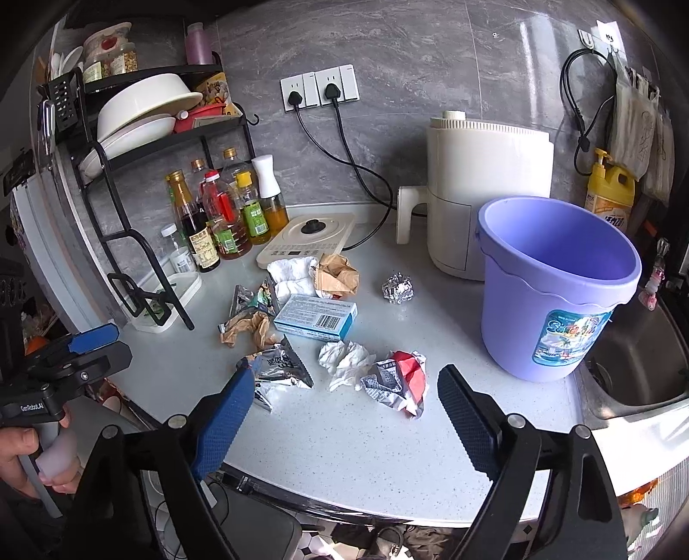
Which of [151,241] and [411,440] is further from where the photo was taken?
[151,241]

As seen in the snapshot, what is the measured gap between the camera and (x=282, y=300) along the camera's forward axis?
0.424 meters

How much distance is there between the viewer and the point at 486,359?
0.954 ft

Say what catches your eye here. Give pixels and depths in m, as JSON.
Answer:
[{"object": "purple bucket", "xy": [556, 294], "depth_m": 0.154}, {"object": "red-and-silver wrapper", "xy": [399, 379], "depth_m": 0.245}, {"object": "white tissue", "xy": [344, 360], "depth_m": 0.307}, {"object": "foil ball", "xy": [398, 288], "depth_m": 0.372}]

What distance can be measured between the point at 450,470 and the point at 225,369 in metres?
0.313

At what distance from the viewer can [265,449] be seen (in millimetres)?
245

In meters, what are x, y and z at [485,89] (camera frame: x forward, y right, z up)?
(0.361, 0.291, 0.423)

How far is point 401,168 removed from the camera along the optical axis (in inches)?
21.28

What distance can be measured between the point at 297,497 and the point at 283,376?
0.140m

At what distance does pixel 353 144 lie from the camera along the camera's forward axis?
533 millimetres

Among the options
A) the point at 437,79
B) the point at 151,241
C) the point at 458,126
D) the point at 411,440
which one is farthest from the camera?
the point at 151,241

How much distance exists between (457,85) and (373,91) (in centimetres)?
18.1

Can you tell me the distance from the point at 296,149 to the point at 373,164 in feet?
0.631

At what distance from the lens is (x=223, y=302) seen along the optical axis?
468mm

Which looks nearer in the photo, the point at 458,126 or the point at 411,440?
the point at 411,440

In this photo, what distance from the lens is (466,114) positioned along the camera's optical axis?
41.4cm

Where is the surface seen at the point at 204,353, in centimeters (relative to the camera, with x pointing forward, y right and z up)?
(37.0, -22.1, -9.3)

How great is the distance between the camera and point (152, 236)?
20.02 inches
